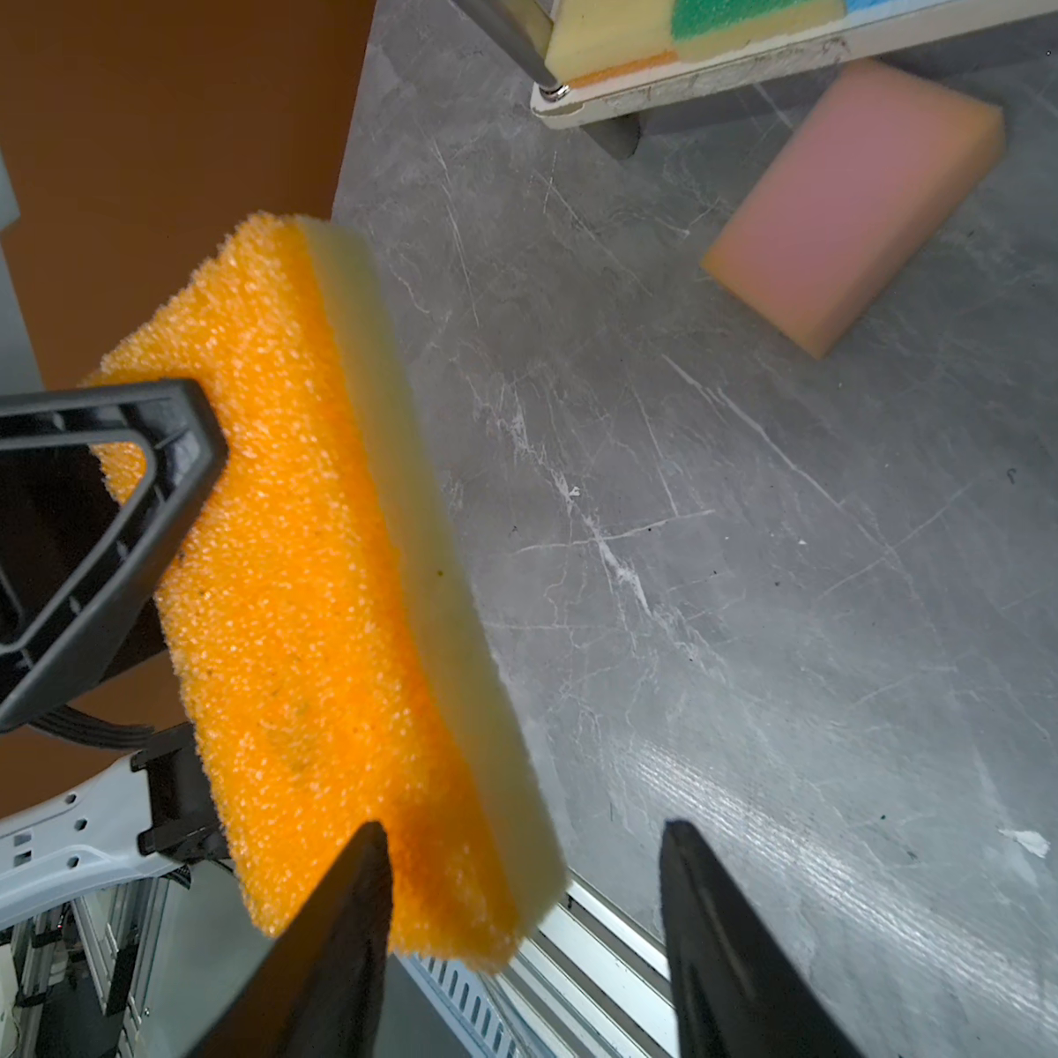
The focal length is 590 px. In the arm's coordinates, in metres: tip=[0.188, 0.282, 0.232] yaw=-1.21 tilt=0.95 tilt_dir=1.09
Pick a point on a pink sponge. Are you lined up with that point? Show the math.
Pink sponge: pixel (892, 148)
Where the gripper would land if lowered straight down: (557, 834)
Gap right in the image ≈ 0.039 m
Gap up in the image ≈ 0.215 m
Image right, in the arm's axes = (cos(yaw), sin(yaw)) = (cos(-1.21), sin(-1.21)) = (0.353, -0.936)
Image up, in the arm's axes = (-sin(yaw), cos(yaw)) = (0.936, 0.353)
Move = gap right × image right + gap up × image up = 0.039 × (0.353, -0.936) + 0.215 × (0.936, 0.353) = (0.215, 0.039) m
New position = tip + move = (0.188, 0.282) + (0.215, 0.039) = (0.403, 0.321) m
Distance to move = √(0.215² + 0.039²) = 0.219 m
Lined up (within 0.02 m)? 0.219 ≥ 0.02, so no
